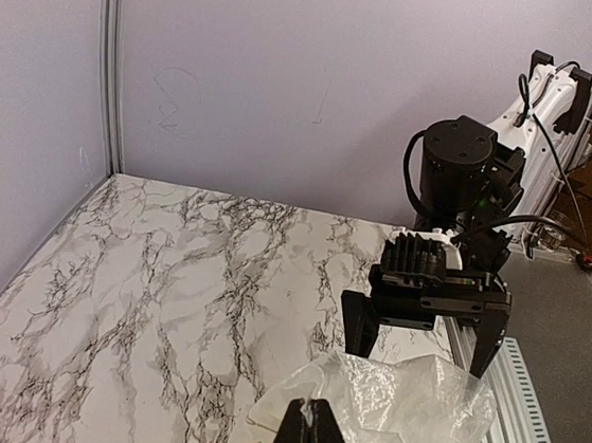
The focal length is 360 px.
Order the spot at [407, 58] and the spot at [155, 280] by distance to the camera: which is closest? Answer: Comparing how far the spot at [407, 58] and the spot at [155, 280] are from the camera, the nearer is the spot at [155, 280].
Does the spot at [358, 289] sit beyond the 29 centimetres mark from the camera? True or false? Answer: true
Which one's nearer, the spot at [115, 422] or the spot at [263, 211]? Answer: Of the spot at [115, 422] and the spot at [263, 211], the camera is closer to the spot at [115, 422].
Depth estimate for the spot at [574, 360], please. Answer: From the lens, the spot at [574, 360] is about 48.5 centimetres away.
is the spot at [290, 277] further away than 30 centimetres from cam
True or false? Answer: true
So how far is the spot at [155, 280] from the spot at [574, 360]? Answer: The distance of the spot at [155, 280] from the spot at [574, 360] is about 74.8 centimetres.
